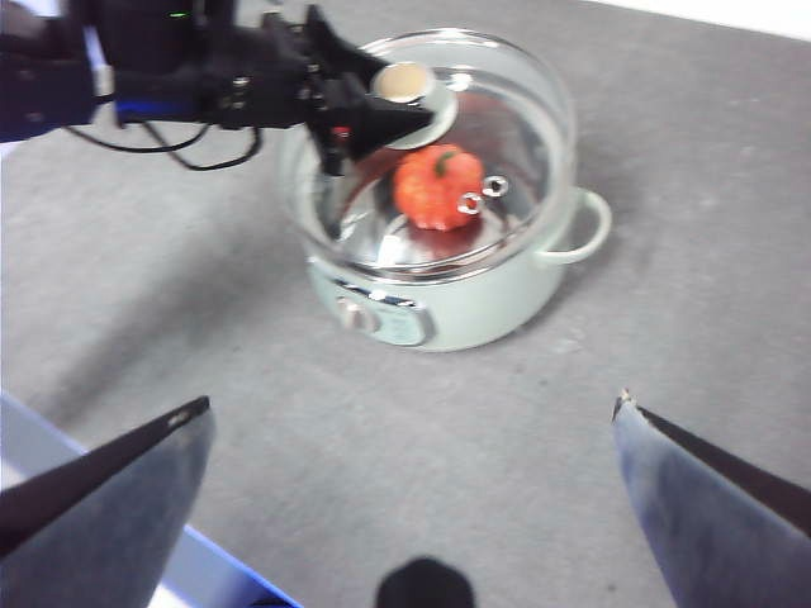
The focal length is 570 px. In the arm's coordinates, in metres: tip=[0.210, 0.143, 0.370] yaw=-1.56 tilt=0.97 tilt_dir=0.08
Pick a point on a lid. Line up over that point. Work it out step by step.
Lid: at (507, 114)
Spot straight below the gripper: (460, 602)
Error right in the picture: about 0.062 m
Error up in the picture: about 0.376 m
Picture right, in the arm's axes = (cos(yaw), sin(yaw)) = (cos(-1.56), sin(-1.56)) = (0.011, -1.000)
Picture up, in the arm's axes = (-sin(yaw), cos(yaw)) = (1.000, 0.011)
Move = error right * picture right + error up * picture up = 0.062 * (0.011, -1.000) + 0.376 * (1.000, 0.011) = (0.377, -0.058) m
New position = tip + move = (0.210, 0.143) + (0.377, -0.058) = (0.587, 0.085) m
Distance to move = sqrt(0.377^2 + (-0.058)^2) = 0.381 m
Lined up already (within 0.02 m)? 0.381 >= 0.02, so no
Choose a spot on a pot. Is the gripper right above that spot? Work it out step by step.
Pot: at (507, 298)
Spot straight below the gripper: (460, 602)
Error right in the picture: about 0.049 m
Error up in the picture: about 0.206 m
Picture right, in the arm's axes = (cos(yaw), sin(yaw)) = (cos(-1.56), sin(-1.56)) = (0.011, -1.000)
Picture up, in the arm's axes = (-sin(yaw), cos(yaw)) = (1.000, 0.011)
Move = error right * picture right + error up * picture up = 0.049 * (0.011, -1.000) + 0.206 * (1.000, 0.011) = (0.207, -0.047) m
New position = tip + move = (0.210, 0.143) + (0.207, -0.047) = (0.417, 0.096) m
Distance to move = sqrt(0.207^2 + (-0.047)^2) = 0.212 m
Lined up (within 0.02 m)? 0.212 >= 0.02, so no
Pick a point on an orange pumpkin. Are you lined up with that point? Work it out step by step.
Orange pumpkin: at (434, 190)
Spot straight below the gripper: (460, 602)
Error right in the picture: about -0.007 m
Error up in the picture: about 0.312 m
Picture right, in the arm's axes = (cos(yaw), sin(yaw)) = (cos(-1.56), sin(-1.56)) = (0.011, -1.000)
Picture up, in the arm's axes = (-sin(yaw), cos(yaw)) = (1.000, 0.011)
Move = error right * picture right + error up * picture up = -0.007 * (0.011, -1.000) + 0.312 * (1.000, 0.011) = (0.312, 0.010) m
New position = tip + move = (0.210, 0.143) + (0.312, 0.010) = (0.522, 0.153) m
Distance to move = sqrt(0.312^2 + 0.010^2) = 0.312 m
Lined up (within 0.02 m)? 0.312 >= 0.02, so no
